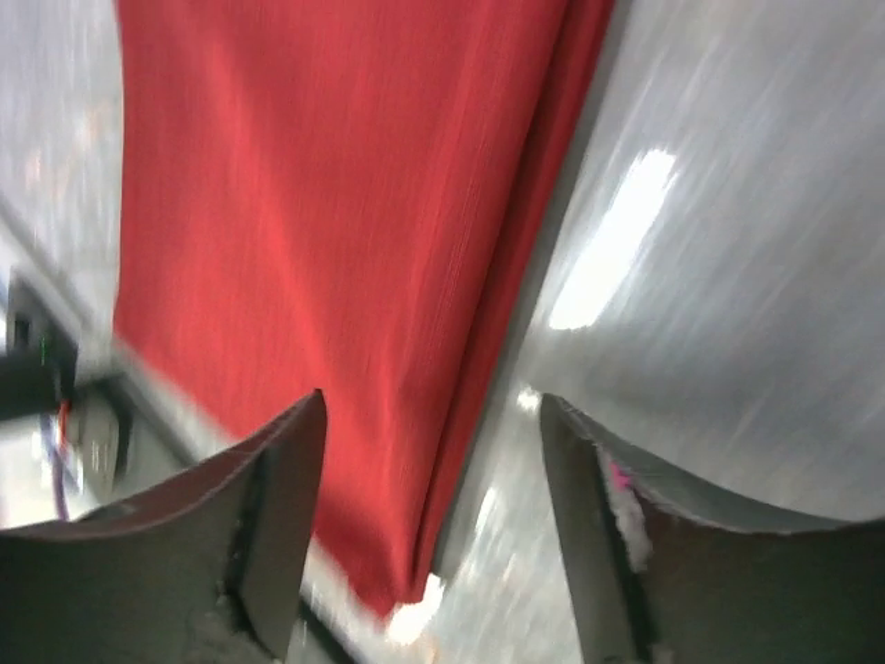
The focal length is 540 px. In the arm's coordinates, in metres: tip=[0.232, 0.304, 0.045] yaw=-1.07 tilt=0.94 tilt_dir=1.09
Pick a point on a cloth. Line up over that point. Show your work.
Cloth: pixel (342, 162)
Going straight down, the gripper lands at: (490, 388)
Offset right in the picture ≈ -0.061 m
Offset up in the picture ≈ 0.077 m
Picture right, in the arm's axes = (cos(yaw), sin(yaw)) = (cos(-1.07), sin(-1.07)) = (0.480, -0.877)
Picture up, in the arm's axes = (-sin(yaw), cos(yaw)) = (0.877, 0.480)
Move = offset right × picture right + offset up × picture up = -0.061 × (0.480, -0.877) + 0.077 × (0.877, 0.480) = (0.038, 0.090) m
New position = tip + move = (0.232, 0.304) + (0.038, 0.090) = (0.270, 0.394) m
Distance to move = √(0.038² + 0.090²) = 0.098 m
Lined up to begin with (within 0.02 m)? 0.098 ≥ 0.02, so no
